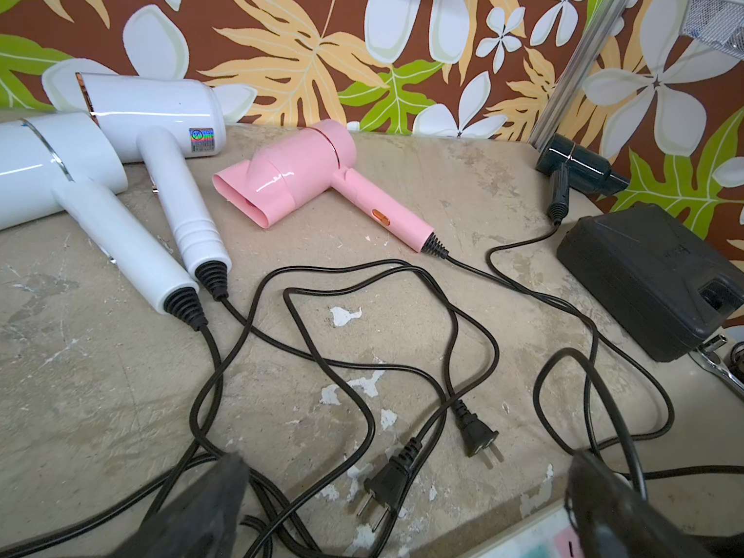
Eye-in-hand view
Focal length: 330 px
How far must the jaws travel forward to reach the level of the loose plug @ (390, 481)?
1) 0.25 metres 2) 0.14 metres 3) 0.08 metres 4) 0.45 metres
3)
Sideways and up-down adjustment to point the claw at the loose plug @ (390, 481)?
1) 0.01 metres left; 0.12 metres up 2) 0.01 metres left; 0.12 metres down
2)
